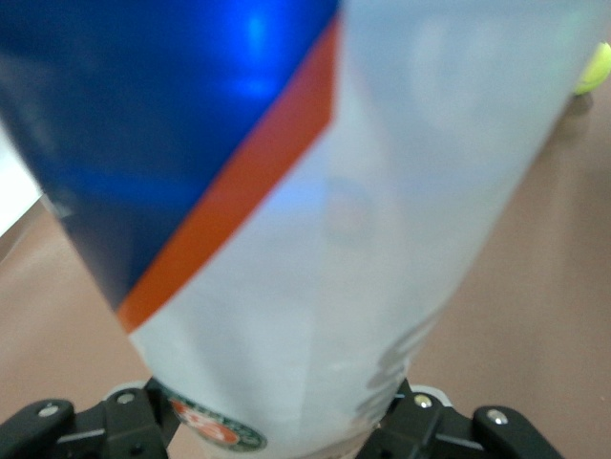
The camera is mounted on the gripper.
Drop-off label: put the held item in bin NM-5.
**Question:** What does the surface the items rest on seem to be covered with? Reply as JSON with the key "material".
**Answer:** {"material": "brown paper"}

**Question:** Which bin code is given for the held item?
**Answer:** NM-5

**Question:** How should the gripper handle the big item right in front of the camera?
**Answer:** Hold it gently but securely between the jaws so it doesn't get crushed or slip.

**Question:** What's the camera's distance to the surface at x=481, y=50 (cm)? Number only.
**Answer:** 10.7

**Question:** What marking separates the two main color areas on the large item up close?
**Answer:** a diagonal orange stripe

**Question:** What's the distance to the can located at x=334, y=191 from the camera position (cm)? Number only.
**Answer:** 10.7

